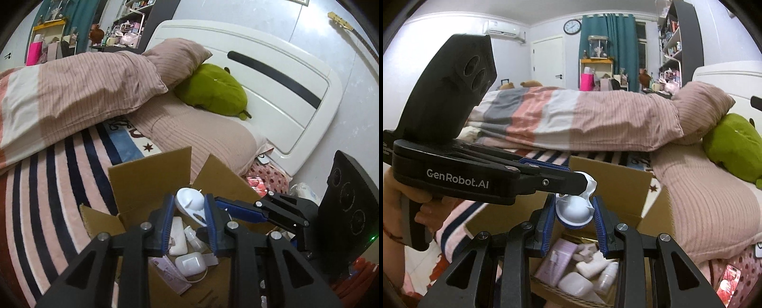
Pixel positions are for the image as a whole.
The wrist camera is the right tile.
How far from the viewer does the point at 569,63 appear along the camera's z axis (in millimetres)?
2628

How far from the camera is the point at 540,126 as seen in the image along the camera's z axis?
0.609 meters

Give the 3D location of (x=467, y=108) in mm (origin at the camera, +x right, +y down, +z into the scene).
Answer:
(-88, -44, 93)

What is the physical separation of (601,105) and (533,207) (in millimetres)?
515

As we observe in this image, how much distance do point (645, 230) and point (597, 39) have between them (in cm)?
300.4

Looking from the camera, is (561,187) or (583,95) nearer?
(561,187)

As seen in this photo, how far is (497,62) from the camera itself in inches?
82.57

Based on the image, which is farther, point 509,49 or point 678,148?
point 509,49

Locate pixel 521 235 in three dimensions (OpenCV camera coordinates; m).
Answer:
(-0.027, 0.040, 0.069)

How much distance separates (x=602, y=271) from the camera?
19.3cm

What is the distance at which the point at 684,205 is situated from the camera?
0.242 metres

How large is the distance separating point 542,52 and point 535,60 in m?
0.283

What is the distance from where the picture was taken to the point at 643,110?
46.0 centimetres

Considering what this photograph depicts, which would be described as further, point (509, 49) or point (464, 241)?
point (509, 49)

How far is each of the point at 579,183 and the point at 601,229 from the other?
41 mm

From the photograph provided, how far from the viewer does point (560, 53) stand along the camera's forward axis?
2.578m

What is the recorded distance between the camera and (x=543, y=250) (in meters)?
0.065

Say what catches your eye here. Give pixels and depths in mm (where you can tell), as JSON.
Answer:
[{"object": "box", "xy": [620, 180], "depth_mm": 201}, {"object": "lilac tube", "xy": [558, 258], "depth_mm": 201}, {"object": "phone", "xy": [728, 277]}, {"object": "folded quilt", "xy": [572, 118], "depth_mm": 568}, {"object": "white dome", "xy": [574, 209], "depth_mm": 106}]
